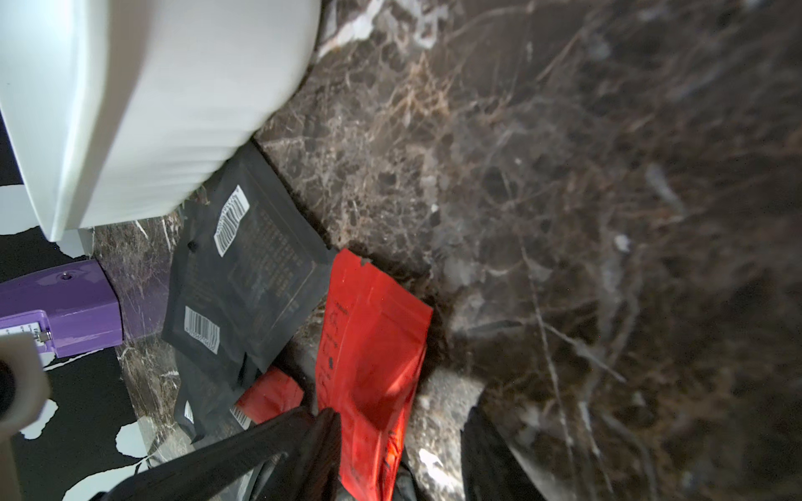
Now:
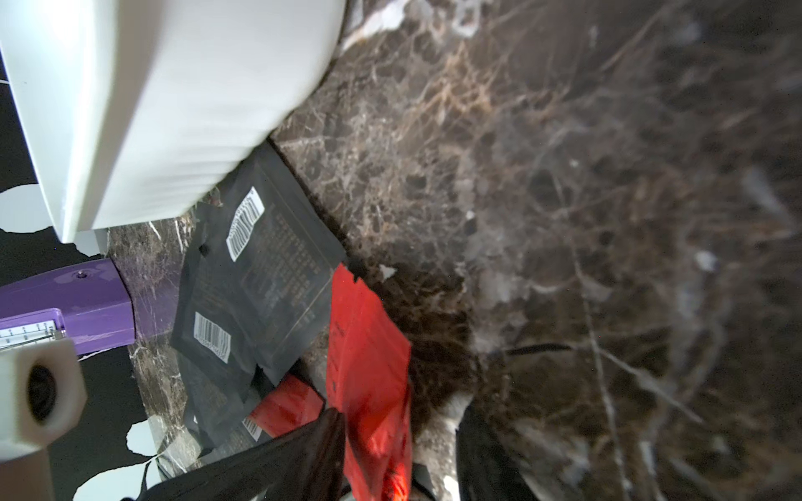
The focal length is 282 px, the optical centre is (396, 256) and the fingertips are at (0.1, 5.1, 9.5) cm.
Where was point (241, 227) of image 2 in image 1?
[227, 223]
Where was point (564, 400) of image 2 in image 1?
[517, 371]
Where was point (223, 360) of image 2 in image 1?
[213, 352]
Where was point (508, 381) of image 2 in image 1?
[471, 357]
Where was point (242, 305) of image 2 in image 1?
[230, 298]
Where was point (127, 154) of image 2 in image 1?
[116, 154]
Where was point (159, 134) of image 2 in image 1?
[147, 135]
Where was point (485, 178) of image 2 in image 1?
[446, 174]
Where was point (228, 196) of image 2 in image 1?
[214, 194]
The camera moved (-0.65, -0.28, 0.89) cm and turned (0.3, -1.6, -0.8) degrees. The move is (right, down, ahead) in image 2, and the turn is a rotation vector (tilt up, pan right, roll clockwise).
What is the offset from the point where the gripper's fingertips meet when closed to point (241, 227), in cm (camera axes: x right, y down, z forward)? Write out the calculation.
Same point in image 1: (227, 223)
Lens distortion: small
Corrected for the turn = (227, 223) rotated by (-0.3, 1.6, 0.8) degrees = (238, 223)
Shift in y = 223 - 227 = -4 px, too small to triangulate
Depth ≈ 14.3 cm
Right of the camera = (x - centre x) × depth / focal length = (241 - 396) × 14.3 / 282 = -7.9 cm
Down from the camera = (y - centre y) × depth / focal length = (227 - 256) × 14.3 / 282 = -1.5 cm
From the fingertips = (right, down, depth) - fingertips = (-7.9, -1.5, 14.3) - (0.1, 5.1, 9.5) = (-8.0, -6.6, 4.8) cm
Between the fingers? no
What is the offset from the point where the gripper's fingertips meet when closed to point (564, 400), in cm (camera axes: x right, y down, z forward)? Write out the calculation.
Same point in image 1: (517, 371)
Lens distortion: small
Corrected for the turn = (517, 371) rotated by (-0.3, 1.6, 0.8) degrees = (525, 376)
Shift in x = 525 - 564 = -39 px
Pixels from centre = 525 - 396 = 129 px
Depth = (focal length × move right - pixels from centre × move ahead) / shift = (282 × (-0.65) - 129 × 0.89) / (-39) = (-183.3 - 114.81) / (-39) = -298.11 / (-39) = 7.6 cm
Right of the camera ≈ 4.6 cm
Down from the camera ≈ 3.7 cm
From the fingertips = (right, down, depth) - fingertips = (4.6, 3.7, 7.6) - (0.1, 5.1, 9.5) = (4.5, -1.4, -1.9) cm
Between the fingers? no
